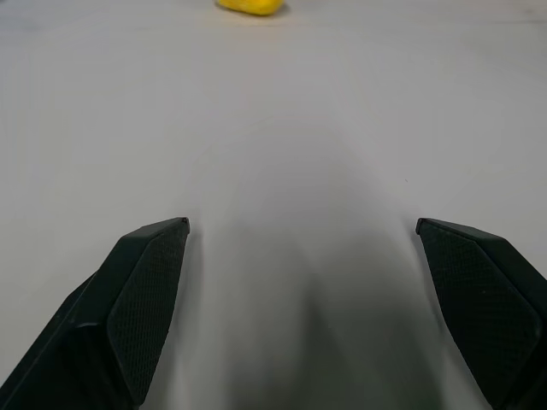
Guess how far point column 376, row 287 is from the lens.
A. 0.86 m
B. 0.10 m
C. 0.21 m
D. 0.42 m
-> B.
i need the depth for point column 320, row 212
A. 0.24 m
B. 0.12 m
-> B.
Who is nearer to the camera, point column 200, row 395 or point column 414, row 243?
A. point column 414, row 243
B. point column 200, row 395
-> B.
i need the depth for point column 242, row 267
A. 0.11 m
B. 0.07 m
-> A.
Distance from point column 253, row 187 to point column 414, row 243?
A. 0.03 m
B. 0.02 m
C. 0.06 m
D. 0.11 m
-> C.
